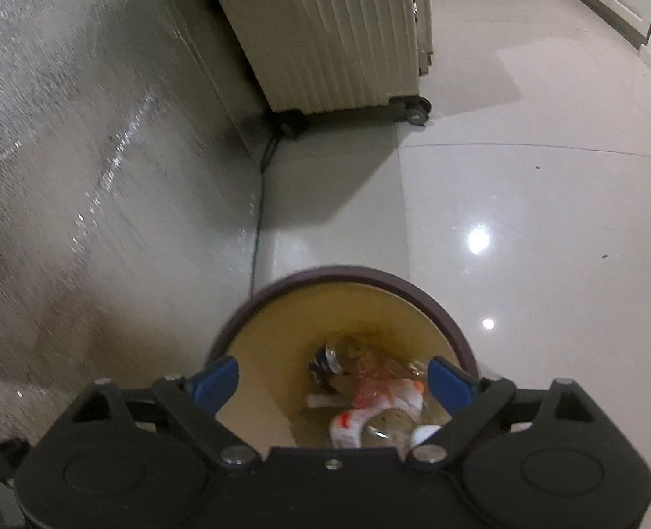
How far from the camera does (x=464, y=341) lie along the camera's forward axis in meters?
0.238

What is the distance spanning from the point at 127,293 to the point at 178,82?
0.298 metres

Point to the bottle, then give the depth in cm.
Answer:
(385,432), 29.1 cm

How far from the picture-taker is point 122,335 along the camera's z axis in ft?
0.916

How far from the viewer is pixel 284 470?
5.1cm

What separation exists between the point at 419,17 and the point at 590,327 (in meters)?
0.759

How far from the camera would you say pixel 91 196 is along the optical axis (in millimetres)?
247

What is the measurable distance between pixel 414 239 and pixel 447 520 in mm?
553

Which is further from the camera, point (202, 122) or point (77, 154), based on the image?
point (202, 122)

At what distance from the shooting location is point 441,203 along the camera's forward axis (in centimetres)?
58.2

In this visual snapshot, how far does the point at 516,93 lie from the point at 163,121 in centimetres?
81.3

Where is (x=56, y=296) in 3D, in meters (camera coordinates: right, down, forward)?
(-0.227, 0.024, 0.204)

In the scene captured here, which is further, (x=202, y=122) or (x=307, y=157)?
(x=307, y=157)

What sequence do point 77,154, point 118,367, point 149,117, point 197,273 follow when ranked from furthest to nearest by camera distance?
point 197,273 > point 149,117 > point 118,367 > point 77,154

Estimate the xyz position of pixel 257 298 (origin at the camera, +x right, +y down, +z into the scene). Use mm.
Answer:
(-63, 31, 293)

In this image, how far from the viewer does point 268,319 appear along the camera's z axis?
310mm

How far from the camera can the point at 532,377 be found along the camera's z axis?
41.7 centimetres

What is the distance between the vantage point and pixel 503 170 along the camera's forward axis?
0.579 meters
